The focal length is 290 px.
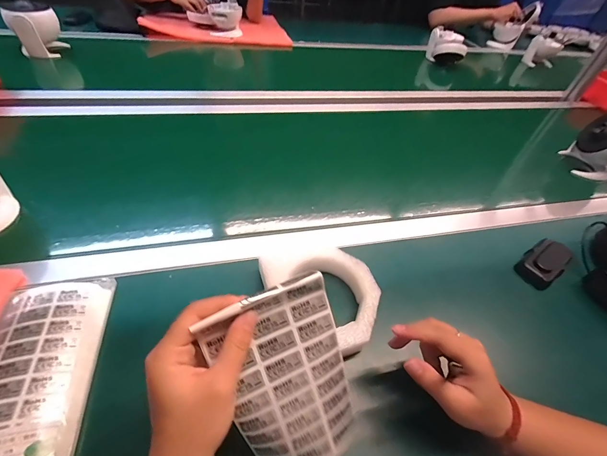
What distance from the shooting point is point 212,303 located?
0.22 m

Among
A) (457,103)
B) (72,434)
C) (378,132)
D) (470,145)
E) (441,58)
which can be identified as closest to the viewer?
(72,434)

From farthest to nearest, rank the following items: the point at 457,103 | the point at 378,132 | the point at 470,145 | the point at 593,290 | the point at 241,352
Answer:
the point at 378,132 → the point at 470,145 → the point at 457,103 → the point at 593,290 → the point at 241,352

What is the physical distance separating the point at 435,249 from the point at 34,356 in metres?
0.54

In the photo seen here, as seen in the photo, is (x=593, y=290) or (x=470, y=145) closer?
(x=593, y=290)

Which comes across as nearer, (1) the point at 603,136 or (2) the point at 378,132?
(1) the point at 603,136

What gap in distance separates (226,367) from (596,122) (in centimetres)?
89.8

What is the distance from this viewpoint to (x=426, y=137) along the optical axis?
52.73 inches

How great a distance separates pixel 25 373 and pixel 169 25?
115.9 cm

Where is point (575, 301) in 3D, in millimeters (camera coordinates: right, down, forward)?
(404, 109, 434)

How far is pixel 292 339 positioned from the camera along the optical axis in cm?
24.3

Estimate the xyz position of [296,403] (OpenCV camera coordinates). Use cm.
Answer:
(-0.6, 14.9, 24.9)

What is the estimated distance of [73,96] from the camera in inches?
28.89

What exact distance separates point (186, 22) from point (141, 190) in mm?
690

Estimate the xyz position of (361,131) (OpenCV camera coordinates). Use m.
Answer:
(0.289, -0.479, 1.449)

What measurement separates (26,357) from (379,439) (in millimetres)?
364

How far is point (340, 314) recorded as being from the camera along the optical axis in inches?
15.49

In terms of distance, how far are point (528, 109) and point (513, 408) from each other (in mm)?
1013

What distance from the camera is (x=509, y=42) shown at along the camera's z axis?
1.32m

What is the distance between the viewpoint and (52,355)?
0.30 metres

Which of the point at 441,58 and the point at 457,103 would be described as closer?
the point at 457,103

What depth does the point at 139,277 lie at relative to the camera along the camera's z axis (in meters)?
0.39

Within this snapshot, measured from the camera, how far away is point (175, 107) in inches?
29.62
